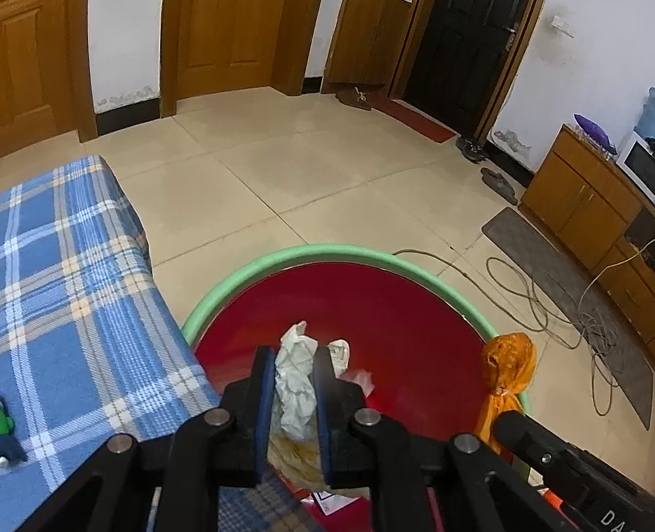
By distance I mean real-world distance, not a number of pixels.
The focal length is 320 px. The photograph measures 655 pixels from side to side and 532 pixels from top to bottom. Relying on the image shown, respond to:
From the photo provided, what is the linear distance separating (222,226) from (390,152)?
3.491ft

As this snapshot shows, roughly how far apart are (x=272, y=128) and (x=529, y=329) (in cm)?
148.7

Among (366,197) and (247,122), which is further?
(247,122)

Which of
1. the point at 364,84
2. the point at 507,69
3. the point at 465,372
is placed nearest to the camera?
the point at 465,372

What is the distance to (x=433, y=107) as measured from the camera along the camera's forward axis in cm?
234.7

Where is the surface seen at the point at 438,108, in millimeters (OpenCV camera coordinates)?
(931, -1289, 2309)

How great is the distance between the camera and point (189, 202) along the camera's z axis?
40.52 inches

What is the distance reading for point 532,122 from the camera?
1718mm

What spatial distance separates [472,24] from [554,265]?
6.039 feet

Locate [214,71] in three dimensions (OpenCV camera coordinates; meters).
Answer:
(-0.662, -1.198, 1.625)

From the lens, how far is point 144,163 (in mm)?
1128

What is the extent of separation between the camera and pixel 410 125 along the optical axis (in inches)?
80.64

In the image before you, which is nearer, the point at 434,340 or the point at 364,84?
the point at 434,340

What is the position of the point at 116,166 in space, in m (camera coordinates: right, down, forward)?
(-0.863, -0.425, 1.082)

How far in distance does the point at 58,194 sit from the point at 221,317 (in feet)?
0.593

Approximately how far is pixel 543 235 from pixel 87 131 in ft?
8.057

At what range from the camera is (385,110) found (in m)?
2.146

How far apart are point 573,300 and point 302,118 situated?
172.3 cm

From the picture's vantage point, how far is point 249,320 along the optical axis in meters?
0.227

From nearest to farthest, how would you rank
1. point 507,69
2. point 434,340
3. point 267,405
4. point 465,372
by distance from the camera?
point 267,405
point 465,372
point 434,340
point 507,69

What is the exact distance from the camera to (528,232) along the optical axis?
1.483m

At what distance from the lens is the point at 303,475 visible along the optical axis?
0.372 feet

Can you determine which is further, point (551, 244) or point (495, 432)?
point (551, 244)
